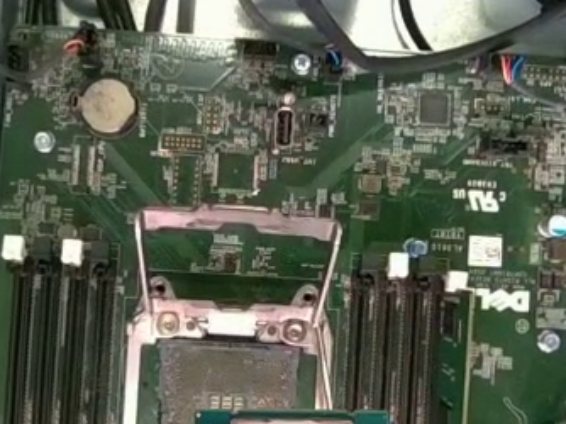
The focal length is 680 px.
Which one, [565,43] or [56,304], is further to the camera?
[565,43]

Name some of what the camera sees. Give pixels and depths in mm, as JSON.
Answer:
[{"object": "bare socket", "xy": [222, 390], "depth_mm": 246}]

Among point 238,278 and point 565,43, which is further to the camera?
point 565,43

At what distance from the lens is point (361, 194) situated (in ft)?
0.84

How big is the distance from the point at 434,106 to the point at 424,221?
0.04 m

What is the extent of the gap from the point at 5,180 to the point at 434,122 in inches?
6.41

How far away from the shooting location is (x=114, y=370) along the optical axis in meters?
0.24

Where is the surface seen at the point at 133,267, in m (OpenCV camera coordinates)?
(-0.056, 0.020, 0.248)

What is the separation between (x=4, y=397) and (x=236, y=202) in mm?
112

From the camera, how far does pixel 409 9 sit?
0.872ft

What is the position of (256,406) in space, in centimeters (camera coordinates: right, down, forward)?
(-1.0, 7.2, 24.7)

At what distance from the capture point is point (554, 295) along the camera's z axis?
0.26 m

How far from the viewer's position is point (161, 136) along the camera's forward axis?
0.825ft

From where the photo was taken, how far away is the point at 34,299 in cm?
24.1

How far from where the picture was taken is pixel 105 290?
0.800 feet

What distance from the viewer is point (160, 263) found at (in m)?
0.25

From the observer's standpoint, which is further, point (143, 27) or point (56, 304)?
point (143, 27)

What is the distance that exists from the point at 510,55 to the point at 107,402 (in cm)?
19.3
